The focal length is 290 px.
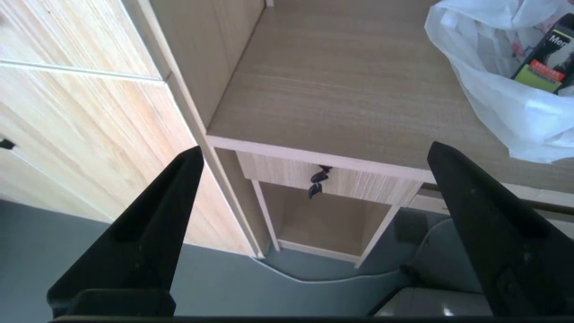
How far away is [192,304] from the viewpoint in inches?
36.10

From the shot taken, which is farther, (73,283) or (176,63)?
(176,63)

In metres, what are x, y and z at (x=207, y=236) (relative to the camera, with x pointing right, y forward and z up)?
(-0.215, 0.801, -0.189)

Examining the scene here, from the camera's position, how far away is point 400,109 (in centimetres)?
41.0

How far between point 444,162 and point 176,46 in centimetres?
28.5

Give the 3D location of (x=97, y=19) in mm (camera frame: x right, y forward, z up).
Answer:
(-167, 256, 131)

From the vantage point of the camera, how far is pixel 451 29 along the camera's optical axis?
0.460 m

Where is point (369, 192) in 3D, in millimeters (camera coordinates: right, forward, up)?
(131, 463, -40)

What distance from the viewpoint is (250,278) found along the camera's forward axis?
0.943 meters

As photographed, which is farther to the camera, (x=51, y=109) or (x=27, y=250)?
(x=27, y=250)

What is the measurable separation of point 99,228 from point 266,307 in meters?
0.704

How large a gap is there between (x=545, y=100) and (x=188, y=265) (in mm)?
984

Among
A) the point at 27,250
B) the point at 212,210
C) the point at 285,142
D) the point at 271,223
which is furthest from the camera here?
the point at 27,250

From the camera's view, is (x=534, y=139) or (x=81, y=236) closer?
(x=534, y=139)

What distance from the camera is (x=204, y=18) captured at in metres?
0.348

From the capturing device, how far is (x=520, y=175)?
350 millimetres

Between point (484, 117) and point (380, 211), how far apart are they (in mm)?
304

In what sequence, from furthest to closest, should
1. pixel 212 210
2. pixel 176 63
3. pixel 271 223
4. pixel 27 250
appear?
pixel 27 250 → pixel 271 223 → pixel 212 210 → pixel 176 63

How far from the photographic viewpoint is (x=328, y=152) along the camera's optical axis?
1.228ft

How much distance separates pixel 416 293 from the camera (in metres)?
0.887

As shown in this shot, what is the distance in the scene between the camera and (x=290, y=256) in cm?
97.3

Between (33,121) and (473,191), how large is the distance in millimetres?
569
